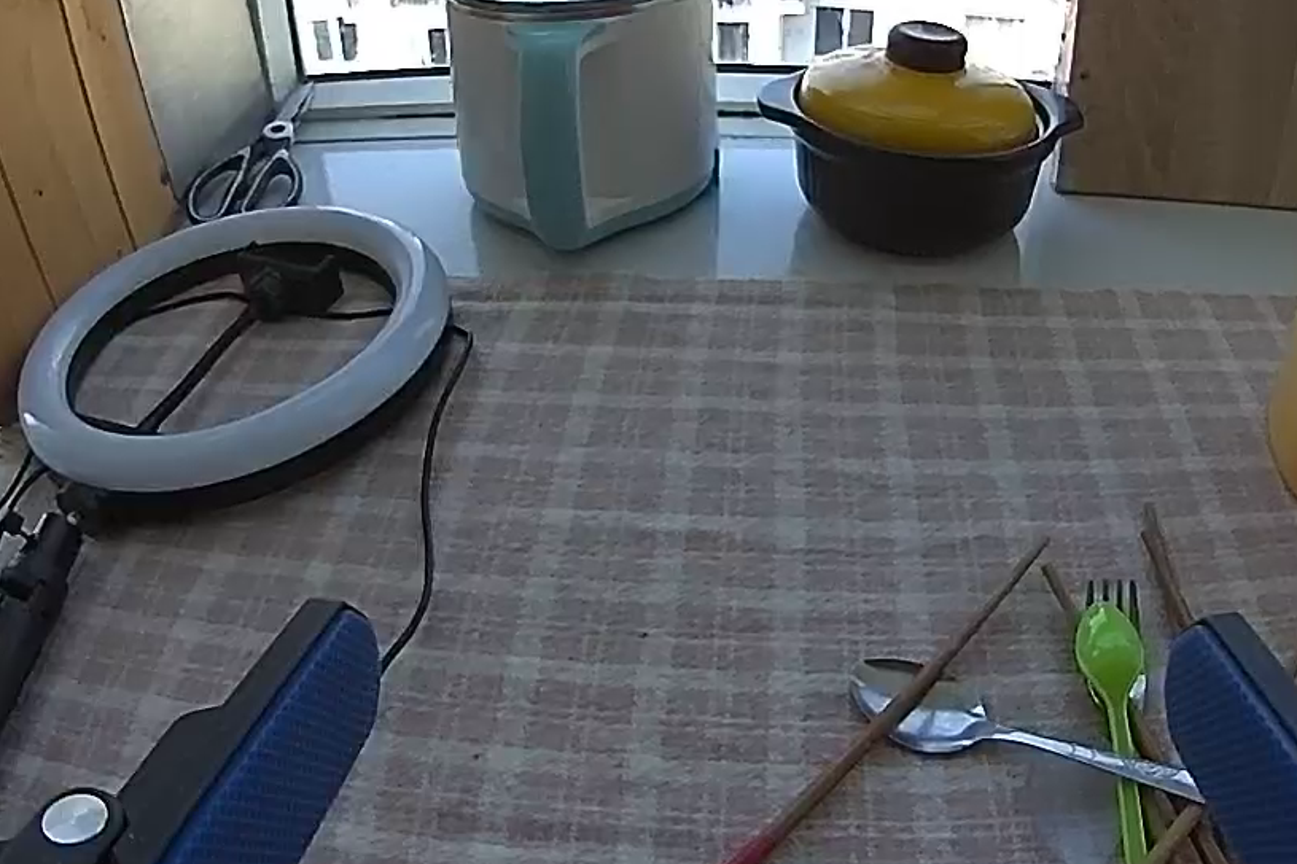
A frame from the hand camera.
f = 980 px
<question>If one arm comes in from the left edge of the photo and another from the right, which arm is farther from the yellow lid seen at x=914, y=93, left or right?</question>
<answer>left</answer>
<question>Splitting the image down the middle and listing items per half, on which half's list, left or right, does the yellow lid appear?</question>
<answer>right</answer>
